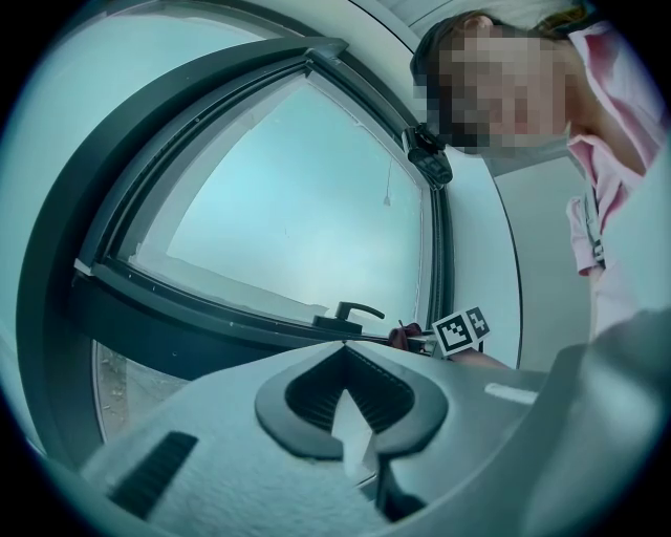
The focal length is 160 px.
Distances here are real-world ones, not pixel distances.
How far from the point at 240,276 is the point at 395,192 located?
0.60 m

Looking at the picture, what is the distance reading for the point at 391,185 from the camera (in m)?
0.56

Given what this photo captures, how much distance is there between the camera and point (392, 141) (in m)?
0.54

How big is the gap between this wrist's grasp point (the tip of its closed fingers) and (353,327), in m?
0.22

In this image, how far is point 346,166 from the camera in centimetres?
42.6

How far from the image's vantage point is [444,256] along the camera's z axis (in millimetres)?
586

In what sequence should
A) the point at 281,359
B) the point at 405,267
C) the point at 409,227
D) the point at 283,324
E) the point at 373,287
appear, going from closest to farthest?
1. the point at 281,359
2. the point at 283,324
3. the point at 373,287
4. the point at 405,267
5. the point at 409,227

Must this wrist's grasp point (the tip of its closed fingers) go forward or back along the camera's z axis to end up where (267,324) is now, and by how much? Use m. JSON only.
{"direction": "forward", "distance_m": 0.092}

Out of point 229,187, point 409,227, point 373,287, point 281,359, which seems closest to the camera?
point 281,359

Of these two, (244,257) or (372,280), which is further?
(372,280)

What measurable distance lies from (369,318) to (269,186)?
0.39 meters

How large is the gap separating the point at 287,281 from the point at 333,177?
0.29m

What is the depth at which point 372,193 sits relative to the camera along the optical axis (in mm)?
481

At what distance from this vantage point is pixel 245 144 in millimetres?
259

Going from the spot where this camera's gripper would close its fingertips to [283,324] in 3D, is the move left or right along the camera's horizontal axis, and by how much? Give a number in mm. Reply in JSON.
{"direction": "left", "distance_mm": 88}

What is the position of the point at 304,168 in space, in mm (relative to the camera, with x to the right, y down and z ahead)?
(-82, -233, 341)

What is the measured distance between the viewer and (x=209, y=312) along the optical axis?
160 mm

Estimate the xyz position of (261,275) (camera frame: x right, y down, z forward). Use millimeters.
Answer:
(-136, 17, 263)

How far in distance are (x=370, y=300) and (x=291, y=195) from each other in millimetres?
321

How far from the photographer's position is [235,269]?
23.8 centimetres

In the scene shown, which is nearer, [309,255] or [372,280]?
[309,255]

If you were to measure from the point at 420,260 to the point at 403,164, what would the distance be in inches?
17.84

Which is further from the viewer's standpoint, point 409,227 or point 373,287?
point 409,227

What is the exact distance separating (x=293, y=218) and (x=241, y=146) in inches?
7.71

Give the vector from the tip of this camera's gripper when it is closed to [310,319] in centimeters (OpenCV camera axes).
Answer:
(-6.4, 5.3, 19.3)

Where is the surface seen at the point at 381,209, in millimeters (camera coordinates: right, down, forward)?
(138, -185, 495)

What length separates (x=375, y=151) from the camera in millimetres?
540
